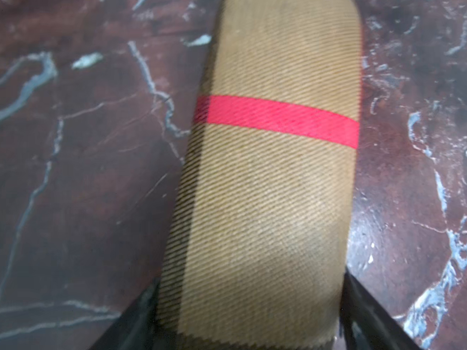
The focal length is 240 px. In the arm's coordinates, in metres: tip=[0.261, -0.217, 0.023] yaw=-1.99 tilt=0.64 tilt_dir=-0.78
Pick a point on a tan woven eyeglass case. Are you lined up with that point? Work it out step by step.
Tan woven eyeglass case: pixel (255, 264)
Spot straight below the gripper: (253, 283)
Offset right in the picture ≈ -0.007 m
Offset up in the picture ≈ 0.016 m
Picture right, in the arm's axes = (cos(yaw), sin(yaw)) = (cos(-1.99), sin(-1.99)) = (-0.407, -0.913)
Picture up, in the arm's axes = (-sin(yaw), cos(yaw)) = (0.913, -0.407)
Move = offset right · picture right + offset up · picture up = -0.007 · (-0.407, -0.913) + 0.016 · (0.913, -0.407) = (0.017, 0.000) m
New position = tip + move = (0.261, -0.217) + (0.017, 0.000) = (0.278, -0.217) m
Distance to move = √(0.017² + 0.000²) = 0.017 m
Lined up (within 0.02 m)? 0.017 < 0.02, so yes
